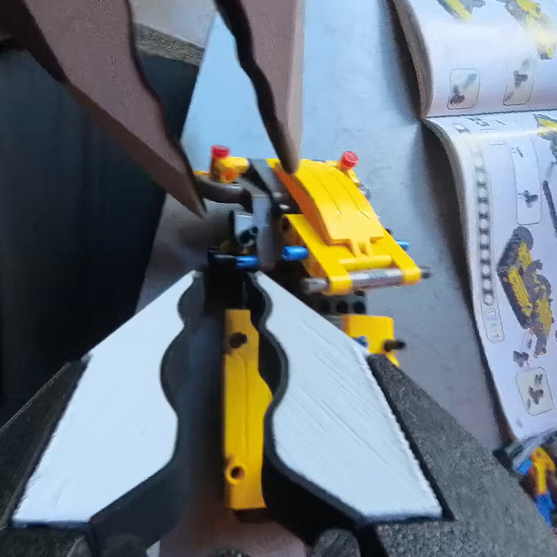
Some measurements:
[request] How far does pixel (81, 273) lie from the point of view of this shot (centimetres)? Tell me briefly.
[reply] Depth: 25 cm.
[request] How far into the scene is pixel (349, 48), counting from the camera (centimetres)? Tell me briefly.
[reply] About 25 cm from the camera.
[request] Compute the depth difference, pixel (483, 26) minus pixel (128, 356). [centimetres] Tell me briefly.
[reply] 17 cm behind.
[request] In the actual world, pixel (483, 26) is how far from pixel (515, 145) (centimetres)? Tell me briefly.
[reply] 7 cm
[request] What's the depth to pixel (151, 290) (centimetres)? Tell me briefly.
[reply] About 18 cm.
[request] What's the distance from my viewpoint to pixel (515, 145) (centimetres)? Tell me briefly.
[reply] 25 cm, roughly.
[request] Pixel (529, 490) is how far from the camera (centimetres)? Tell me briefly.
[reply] I'd say 22 cm.
